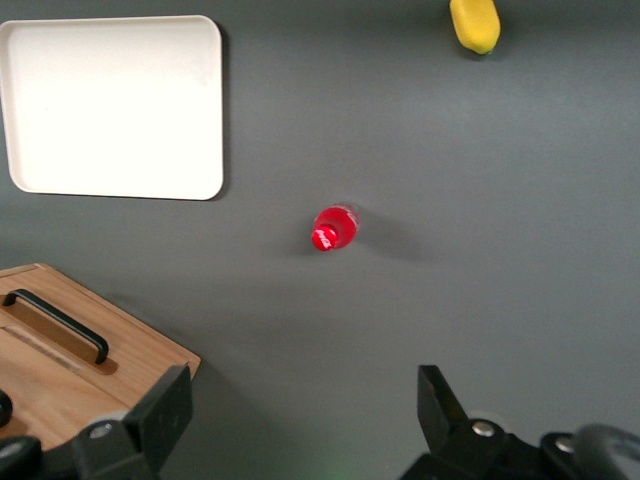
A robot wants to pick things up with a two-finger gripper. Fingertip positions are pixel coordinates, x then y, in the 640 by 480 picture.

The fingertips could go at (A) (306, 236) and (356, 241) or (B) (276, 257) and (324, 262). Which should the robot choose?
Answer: A

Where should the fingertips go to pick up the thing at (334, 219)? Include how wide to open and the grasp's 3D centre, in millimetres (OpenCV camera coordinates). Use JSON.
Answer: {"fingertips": [[314, 218], [353, 245]], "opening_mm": 53, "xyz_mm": [10, -10, 430]}

